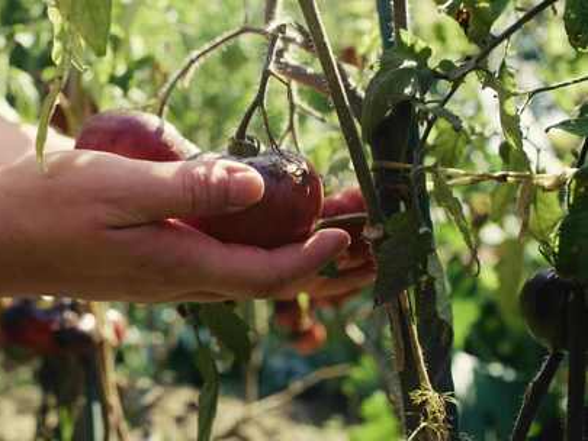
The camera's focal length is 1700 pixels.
1. Can you tell if the ripe tomato at x=273, y=206 is more than 18 inches away from the camera?
yes
2. Kindly provide the distance between the ripe tomato at x=273, y=206 and the spot at pixel x=112, y=244. Give it in inches. Roughly is fine. Leave out the unit.
3
3. Is the spot at pixel x=212, y=282 in excess of 20 inches from the lens?
yes
4. Give me the range from the camera to the spot at pixel x=112, y=244. Give it in inches. Roughly is fine. Leave out the unit.
30
5. Camera distance of the spot at pixel x=108, y=286? Give it in inches. Roughly is fine. Leave out the unit.
31
